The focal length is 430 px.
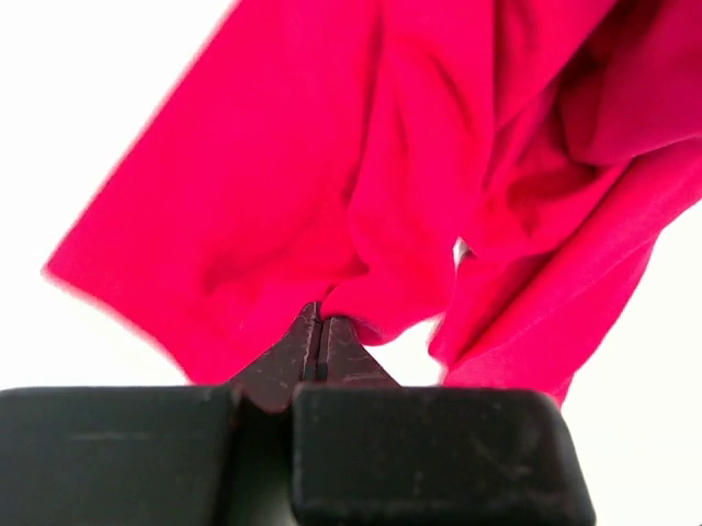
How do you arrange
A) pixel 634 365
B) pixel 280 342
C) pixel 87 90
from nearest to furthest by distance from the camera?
pixel 280 342 < pixel 87 90 < pixel 634 365

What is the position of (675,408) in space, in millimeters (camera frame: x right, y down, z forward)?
(204, 86, 261)

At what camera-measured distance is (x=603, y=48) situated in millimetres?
170

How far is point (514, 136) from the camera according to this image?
18.5 centimetres

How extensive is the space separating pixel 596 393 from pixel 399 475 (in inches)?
10.73

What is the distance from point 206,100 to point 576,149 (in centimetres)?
16.1

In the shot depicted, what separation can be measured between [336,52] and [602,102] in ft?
0.356

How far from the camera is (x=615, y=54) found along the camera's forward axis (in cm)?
16.2

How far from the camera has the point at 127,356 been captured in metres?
0.222

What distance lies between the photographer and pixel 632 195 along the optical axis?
187 millimetres

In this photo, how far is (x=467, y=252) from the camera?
21.2 centimetres

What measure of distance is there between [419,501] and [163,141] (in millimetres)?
192

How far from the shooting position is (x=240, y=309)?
203 millimetres

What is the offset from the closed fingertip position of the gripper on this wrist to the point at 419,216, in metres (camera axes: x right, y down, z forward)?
(0.035, -0.037, 0.019)

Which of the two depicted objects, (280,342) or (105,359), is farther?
(105,359)

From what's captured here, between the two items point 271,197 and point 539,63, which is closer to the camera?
point 539,63

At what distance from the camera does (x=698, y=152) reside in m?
0.176

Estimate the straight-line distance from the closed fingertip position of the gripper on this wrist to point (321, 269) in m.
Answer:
0.047

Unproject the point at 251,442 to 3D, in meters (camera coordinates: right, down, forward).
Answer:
(-0.010, 0.020, 0.048)

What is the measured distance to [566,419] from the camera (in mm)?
257

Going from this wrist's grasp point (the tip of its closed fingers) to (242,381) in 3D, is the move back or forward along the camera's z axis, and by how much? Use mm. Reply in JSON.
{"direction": "back", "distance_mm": 67}

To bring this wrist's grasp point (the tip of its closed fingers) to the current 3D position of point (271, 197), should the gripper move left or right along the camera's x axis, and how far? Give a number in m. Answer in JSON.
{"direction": "left", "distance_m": 0.026}

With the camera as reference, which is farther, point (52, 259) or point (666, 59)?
point (52, 259)

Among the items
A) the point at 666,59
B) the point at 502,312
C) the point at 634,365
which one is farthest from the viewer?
the point at 634,365

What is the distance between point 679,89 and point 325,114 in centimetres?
12.8

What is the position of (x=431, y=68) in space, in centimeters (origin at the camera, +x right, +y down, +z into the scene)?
(3.4, -7.6, 16.3)

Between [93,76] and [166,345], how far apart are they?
124mm
